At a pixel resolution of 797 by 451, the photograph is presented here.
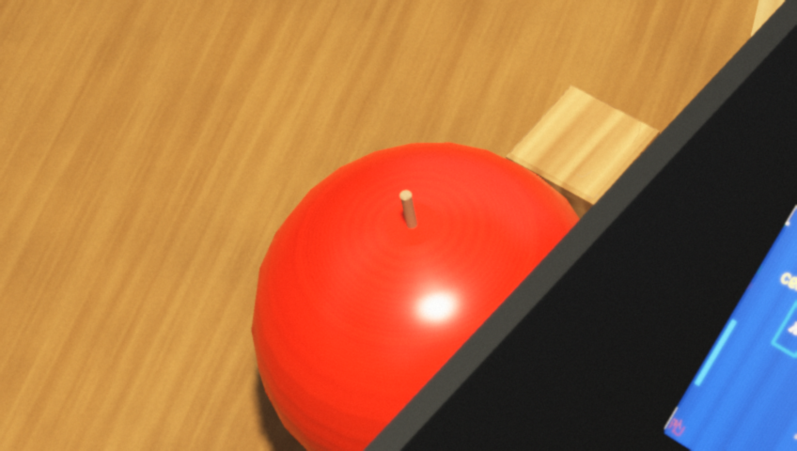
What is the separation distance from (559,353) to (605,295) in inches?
0.58

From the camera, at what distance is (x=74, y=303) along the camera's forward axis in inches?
25.61

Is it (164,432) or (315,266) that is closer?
(315,266)

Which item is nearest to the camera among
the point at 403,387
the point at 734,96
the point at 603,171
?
the point at 734,96

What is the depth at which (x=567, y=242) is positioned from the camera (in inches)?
19.42

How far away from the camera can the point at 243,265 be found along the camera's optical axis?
2.135 ft

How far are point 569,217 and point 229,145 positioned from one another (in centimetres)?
12.8

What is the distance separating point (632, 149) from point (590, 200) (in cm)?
1.7

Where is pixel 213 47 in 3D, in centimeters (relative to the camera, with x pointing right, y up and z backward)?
(-4.8, 4.6, -69.4)

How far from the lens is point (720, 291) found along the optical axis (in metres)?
0.55

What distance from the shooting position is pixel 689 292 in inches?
21.27

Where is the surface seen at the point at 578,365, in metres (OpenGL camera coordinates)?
(0.035, -0.027, -0.514)

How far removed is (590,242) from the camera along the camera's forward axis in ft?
1.62

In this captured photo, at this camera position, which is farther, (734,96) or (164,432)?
(164,432)

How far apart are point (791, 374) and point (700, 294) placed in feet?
0.38

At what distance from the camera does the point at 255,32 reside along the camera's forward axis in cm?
69.5

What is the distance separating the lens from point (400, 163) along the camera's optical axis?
0.57 metres

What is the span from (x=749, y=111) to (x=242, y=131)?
190mm

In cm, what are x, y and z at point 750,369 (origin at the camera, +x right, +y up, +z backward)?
(5.7, -2.4, -43.4)

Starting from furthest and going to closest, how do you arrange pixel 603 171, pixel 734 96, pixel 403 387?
pixel 603 171
pixel 403 387
pixel 734 96

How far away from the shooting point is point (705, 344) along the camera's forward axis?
0.56 metres

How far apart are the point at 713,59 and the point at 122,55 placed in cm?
15.4

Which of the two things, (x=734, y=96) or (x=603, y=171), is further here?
(x=603, y=171)
